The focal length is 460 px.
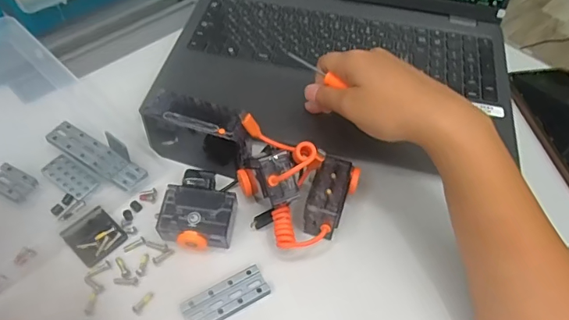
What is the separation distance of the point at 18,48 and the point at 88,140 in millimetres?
151

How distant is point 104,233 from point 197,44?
235mm

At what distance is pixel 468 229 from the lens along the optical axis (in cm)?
31.4

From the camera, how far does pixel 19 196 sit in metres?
0.37

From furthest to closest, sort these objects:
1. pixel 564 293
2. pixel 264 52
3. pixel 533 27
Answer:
pixel 533 27
pixel 264 52
pixel 564 293

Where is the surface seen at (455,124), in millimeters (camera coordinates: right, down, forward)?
(113, -24, 306)

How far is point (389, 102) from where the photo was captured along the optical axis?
0.33 metres

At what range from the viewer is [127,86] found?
0.46 metres

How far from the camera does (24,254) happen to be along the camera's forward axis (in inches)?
13.67

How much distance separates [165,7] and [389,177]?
362mm

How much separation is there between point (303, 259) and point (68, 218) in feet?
0.63

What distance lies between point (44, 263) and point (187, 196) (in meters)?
0.12

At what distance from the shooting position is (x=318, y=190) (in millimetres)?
363

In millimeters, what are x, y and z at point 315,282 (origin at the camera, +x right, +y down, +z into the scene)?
(24, 95, 358)

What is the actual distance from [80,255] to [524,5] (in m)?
1.81

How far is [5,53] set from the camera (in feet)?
1.53

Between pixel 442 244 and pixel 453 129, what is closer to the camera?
pixel 453 129

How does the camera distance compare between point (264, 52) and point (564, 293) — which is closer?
point (564, 293)

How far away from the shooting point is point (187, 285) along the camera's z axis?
1.136ft

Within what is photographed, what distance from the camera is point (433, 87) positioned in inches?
12.66

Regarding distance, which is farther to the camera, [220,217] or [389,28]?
[389,28]

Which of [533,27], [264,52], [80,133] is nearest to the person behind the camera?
[80,133]

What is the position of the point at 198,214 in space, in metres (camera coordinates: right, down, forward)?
(-0.067, 0.043, 0.357)
